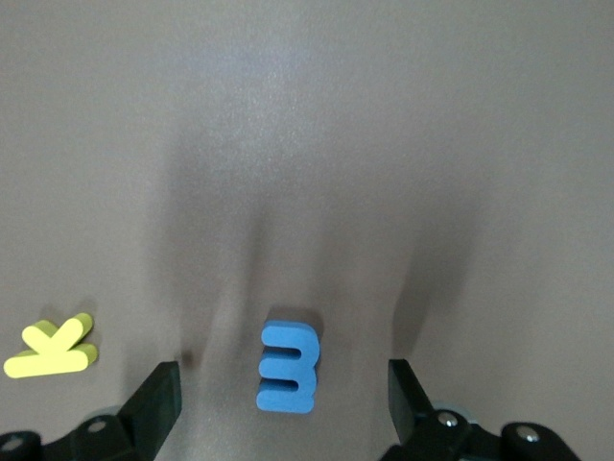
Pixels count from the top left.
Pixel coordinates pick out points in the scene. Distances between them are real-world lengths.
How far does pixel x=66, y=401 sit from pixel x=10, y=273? 5.9 centimeters.
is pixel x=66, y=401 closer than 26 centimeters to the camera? Yes.
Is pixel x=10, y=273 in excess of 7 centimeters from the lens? Yes.
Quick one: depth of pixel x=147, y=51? 14.4 centimeters.
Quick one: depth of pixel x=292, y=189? 15.1 centimeters.
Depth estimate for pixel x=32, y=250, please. 15.1 centimeters.
